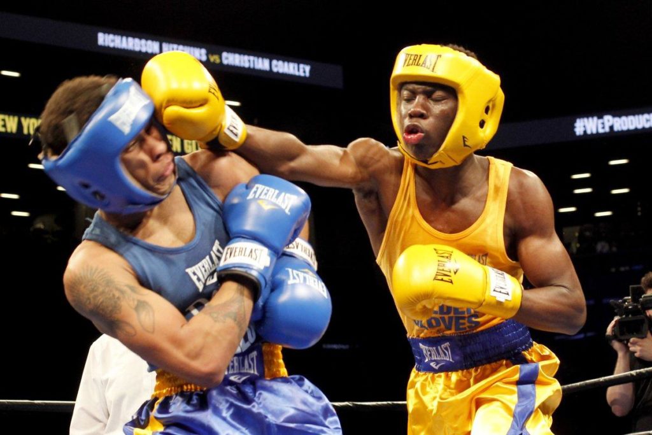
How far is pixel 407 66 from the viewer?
7.71 ft

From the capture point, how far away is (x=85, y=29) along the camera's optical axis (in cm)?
797

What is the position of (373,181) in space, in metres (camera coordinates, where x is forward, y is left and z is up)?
(2.49, -0.14, 0.11)

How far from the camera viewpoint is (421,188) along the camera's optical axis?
2484 millimetres

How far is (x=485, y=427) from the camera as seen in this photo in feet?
7.25

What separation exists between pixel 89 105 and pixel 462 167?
1.26 meters

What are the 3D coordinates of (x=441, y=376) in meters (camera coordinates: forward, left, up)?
(2.42, -0.34, -0.47)

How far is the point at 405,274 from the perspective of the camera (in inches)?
86.6

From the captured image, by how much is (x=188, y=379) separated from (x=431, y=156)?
3.54ft

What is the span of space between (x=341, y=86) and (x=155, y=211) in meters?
8.12

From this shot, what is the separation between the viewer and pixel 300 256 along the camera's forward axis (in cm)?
180

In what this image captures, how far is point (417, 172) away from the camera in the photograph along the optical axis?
8.21 feet

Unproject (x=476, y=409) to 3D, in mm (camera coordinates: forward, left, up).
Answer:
(2326, -428, -544)

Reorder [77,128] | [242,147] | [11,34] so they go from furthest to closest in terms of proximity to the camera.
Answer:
[11,34], [242,147], [77,128]

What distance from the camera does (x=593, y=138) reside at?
1049 cm

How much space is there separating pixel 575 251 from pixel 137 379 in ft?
26.8

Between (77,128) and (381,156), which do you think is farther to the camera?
(381,156)

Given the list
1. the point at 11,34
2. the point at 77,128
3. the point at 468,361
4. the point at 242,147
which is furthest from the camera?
the point at 11,34

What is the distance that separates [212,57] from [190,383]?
734 centimetres

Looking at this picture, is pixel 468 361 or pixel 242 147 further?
pixel 468 361

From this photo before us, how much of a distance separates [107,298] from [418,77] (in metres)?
1.18

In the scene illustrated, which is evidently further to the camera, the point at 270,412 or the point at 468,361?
the point at 468,361

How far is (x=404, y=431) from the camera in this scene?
7.93 metres
